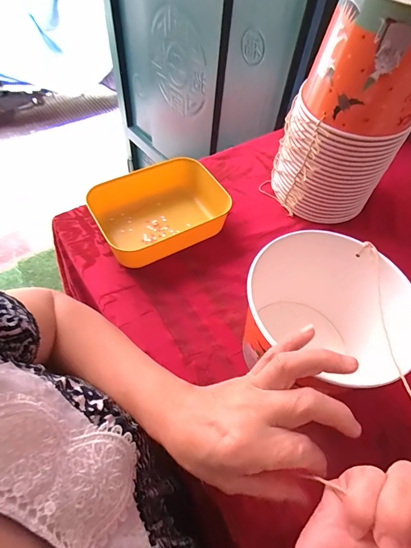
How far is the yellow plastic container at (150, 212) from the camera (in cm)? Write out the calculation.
Edge pixels: (102, 234), (220, 183)
Real size ≈ 19.6 cm
Size in the image = sqrt((220 - 102)^2 + (234 - 183)^2) = 129 px
Focal length ≈ 330 px
Depth = focal length * real size / size in the image = 330 * 19.6 / 129 = 50.1 cm
